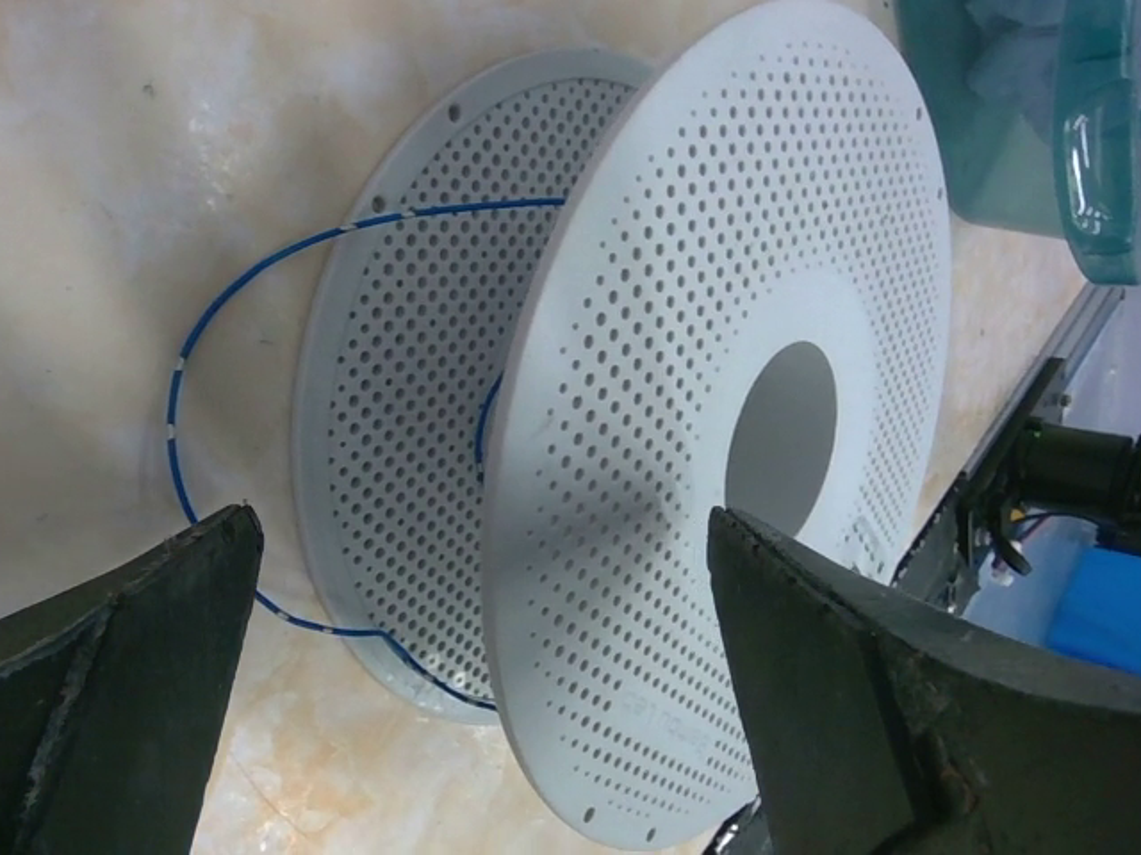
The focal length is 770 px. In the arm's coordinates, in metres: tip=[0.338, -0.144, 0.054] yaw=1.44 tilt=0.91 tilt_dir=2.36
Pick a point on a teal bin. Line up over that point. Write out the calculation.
Teal bin: at (1070, 88)
Where the gripper would land: (481, 527)
Gap right in the picture ≈ 0.253 m
Gap up in the picture ≈ 0.116 m
Picture right, in the arm's axes = (cos(yaw), sin(yaw)) = (cos(1.44), sin(1.44)) = (0.130, 0.991)
Picture up, in the arm's axes = (-sin(yaw), cos(yaw)) = (-0.991, 0.130)
Move = gap right · picture right + gap up · picture up = 0.253 · (0.130, 0.991) + 0.116 · (-0.991, 0.130) = (-0.082, 0.266) m
Target = tip + move = (0.338, -0.144) + (-0.082, 0.266) = (0.256, 0.122) m
Distance to move = √((-0.082)² + 0.266²) = 0.278 m
Lined up before moving (within 0.02 m)? 0.278 ≥ 0.02, so no
